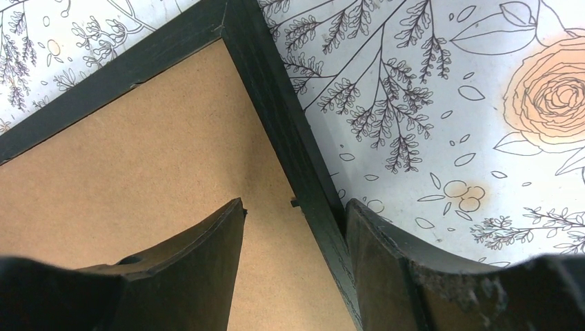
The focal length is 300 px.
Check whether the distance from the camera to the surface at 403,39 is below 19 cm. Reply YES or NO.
YES.
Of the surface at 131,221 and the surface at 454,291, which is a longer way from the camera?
The surface at 131,221.
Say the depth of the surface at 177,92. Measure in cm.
~15.3 cm.
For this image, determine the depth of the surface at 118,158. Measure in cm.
~18.8 cm.
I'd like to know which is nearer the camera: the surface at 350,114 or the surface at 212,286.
The surface at 212,286.
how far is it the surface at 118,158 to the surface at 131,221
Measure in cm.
~5.0 cm.
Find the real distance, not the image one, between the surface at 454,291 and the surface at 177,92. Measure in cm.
~14.9 cm.
